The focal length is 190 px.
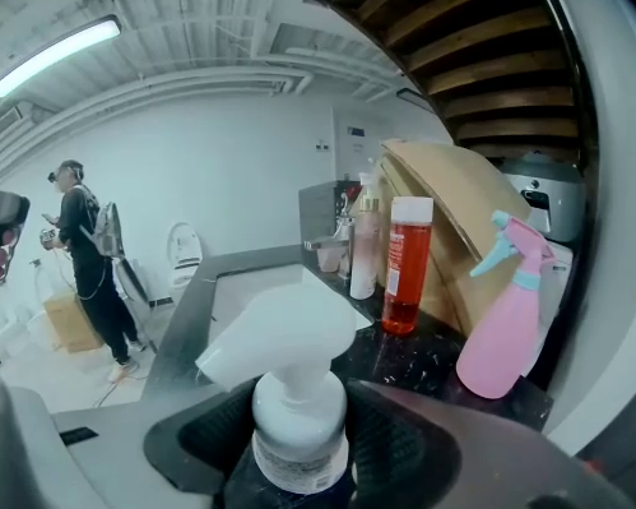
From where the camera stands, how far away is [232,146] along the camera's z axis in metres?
2.08

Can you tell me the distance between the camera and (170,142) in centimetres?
175.4

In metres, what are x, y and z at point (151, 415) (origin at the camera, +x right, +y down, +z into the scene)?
(-0.197, 0.183, 0.130)

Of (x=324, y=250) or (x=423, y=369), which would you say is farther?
(x=324, y=250)

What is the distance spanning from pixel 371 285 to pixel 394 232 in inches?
7.04

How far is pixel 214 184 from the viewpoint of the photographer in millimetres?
2080

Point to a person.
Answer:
(87,259)

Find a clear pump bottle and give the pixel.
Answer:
(300,427)

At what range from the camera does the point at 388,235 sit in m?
0.40

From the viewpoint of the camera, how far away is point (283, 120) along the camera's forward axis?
2280 millimetres

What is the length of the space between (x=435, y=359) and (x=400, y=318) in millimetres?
83

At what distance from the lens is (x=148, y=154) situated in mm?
1671

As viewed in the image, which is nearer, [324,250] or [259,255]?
[324,250]

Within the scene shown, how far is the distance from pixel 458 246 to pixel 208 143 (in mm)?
2602

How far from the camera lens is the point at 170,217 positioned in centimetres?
191.0

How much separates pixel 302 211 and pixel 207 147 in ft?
5.46

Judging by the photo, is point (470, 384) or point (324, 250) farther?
point (324, 250)

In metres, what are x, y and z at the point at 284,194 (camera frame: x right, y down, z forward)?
(-0.428, -0.796, 2.492)

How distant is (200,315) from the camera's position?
352mm
